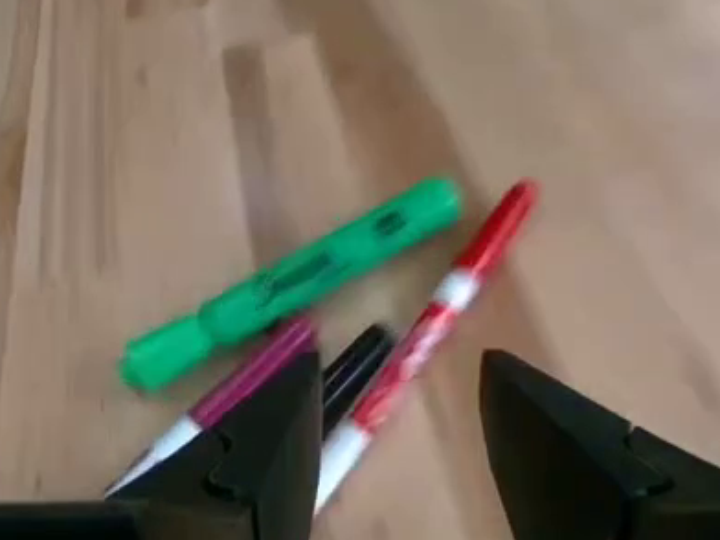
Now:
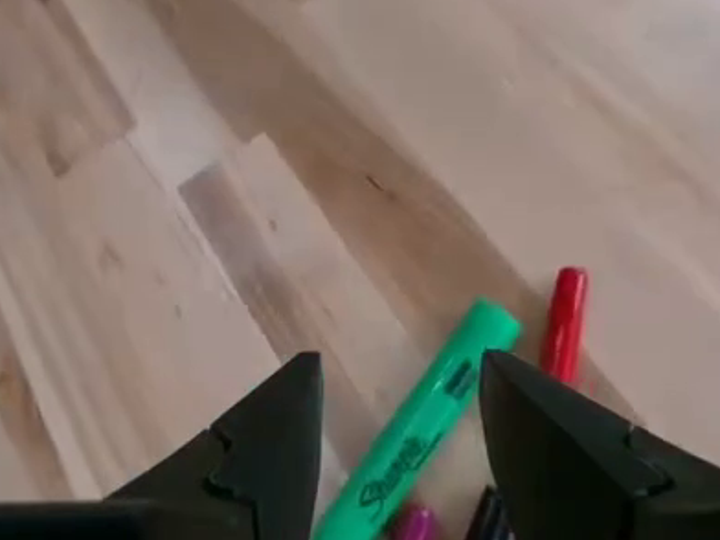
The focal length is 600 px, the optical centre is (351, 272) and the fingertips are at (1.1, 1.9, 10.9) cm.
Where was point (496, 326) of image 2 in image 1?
[440, 199]
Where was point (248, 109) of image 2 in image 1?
[304, 14]
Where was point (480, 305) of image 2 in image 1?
[430, 177]
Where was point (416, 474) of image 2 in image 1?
[316, 289]
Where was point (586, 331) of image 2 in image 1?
[522, 236]
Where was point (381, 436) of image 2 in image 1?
[298, 250]
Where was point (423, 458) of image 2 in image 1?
[327, 276]
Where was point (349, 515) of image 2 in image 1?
[242, 298]
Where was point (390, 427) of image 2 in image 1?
[310, 245]
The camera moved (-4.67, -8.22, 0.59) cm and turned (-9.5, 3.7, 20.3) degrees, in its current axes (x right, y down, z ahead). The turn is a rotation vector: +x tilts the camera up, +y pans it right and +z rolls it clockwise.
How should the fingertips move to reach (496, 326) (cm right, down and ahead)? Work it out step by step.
In image 1: (440, 199)
Lens distortion: small
Corrected for the turn = (440, 199) rotated by (9.5, -3.7, -20.3) degrees = (354, 77)
Parallax in y = 77 - 326 = -249 px
Pixels from centre = 77 - 272 = -195 px
Depth = (focal length * move down - pixels from centre * move ahead) / parallax = (600 * (-8.22) - (-195) * 0.59) / (-249) = (-4932 - (-115.05)) / (-249) = -4816.95 / (-249) = 19.3 cm
Right of the camera = (x - centre x) * depth / focal length = (496 - 351) * 19.3 / 600 = 4.7 cm
Down from the camera = (y - centre y) * depth / focal length = (326 - 272) * 19.3 / 600 = 1.7 cm
Offset = (right, down, depth) - fingertips = (4.7, 1.7, 19.3) - (1.1, 1.9, 10.9) = (3.6, -0.2, 8.4) cm
If I closed now, would that point be between the fingertips? no
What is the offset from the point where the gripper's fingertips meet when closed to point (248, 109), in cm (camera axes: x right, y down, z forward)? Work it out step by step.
In image 1: (304, 14)
Lens distortion: small
Corrected for the turn = (304, 14) rotated by (9.5, -3.7, -20.3) degrees = (145, -72)
Parallax in y = -72 - 109 = -181 px
Pixels from centre = -72 - 272 = -344 px
Depth = (focal length * move down - pixels from centre * move ahead) / parallax = (600 * (-8.22) - (-344) * 0.59) / (-181) = (-4932 - (-202.96)) / (-181) = -4729.04 / (-181) = 26.1 cm
Right of the camera = (x - centre x) * depth / focal length = (248 - 351) * 26.1 / 600 = -4.5 cm
Down from the camera = (y - centre y) * depth / focal length = (109 - 272) * 26.1 / 600 = -7.1 cm
Offset = (right, down, depth) - fingertips = (-4.5, -7.1, 26.1) - (1.1, 1.9, 10.9) = (-5.6, -9.0, 15.2) cm
If I closed now, would that point be between the fingertips? no
